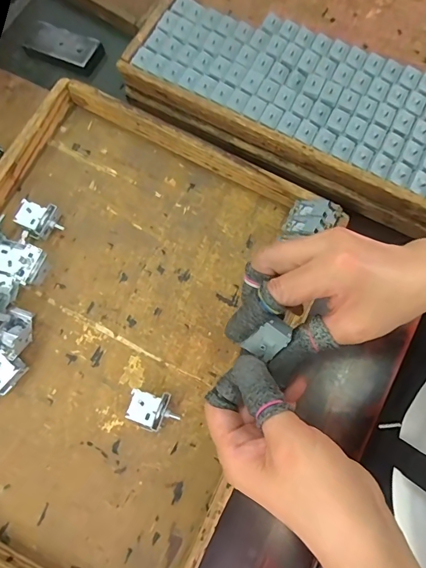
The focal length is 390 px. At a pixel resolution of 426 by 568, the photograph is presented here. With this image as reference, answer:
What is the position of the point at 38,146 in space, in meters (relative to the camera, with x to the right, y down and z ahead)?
(-0.215, -0.170, 0.483)

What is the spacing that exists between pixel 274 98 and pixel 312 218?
0.538 feet

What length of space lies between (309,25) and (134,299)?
45.1 centimetres

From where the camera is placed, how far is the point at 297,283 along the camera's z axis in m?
0.25

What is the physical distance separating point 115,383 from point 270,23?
0.49 meters

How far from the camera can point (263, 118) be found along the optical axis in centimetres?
47.3

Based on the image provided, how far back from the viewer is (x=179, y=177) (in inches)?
19.59

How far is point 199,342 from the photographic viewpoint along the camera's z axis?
45.0 cm

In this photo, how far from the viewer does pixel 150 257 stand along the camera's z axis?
47.1 centimetres

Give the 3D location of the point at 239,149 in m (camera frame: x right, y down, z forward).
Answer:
(0.035, -0.178, 0.519)

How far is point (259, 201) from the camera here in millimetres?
497

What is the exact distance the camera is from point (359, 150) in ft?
1.50

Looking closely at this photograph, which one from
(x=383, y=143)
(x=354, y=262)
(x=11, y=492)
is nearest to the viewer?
(x=354, y=262)

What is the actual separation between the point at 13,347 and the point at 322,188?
40.5cm

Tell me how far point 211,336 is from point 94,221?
7.81 inches

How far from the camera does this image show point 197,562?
0.37m

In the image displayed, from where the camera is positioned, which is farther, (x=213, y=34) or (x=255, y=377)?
(x=213, y=34)

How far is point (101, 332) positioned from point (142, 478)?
163 mm

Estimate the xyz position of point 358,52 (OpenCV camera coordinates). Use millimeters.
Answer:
(184, -291, 494)

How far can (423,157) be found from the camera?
0.45 metres

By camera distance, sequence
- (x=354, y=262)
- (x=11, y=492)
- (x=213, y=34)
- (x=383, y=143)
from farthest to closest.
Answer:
(x=213, y=34), (x=383, y=143), (x=11, y=492), (x=354, y=262)

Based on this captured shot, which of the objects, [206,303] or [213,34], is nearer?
[206,303]
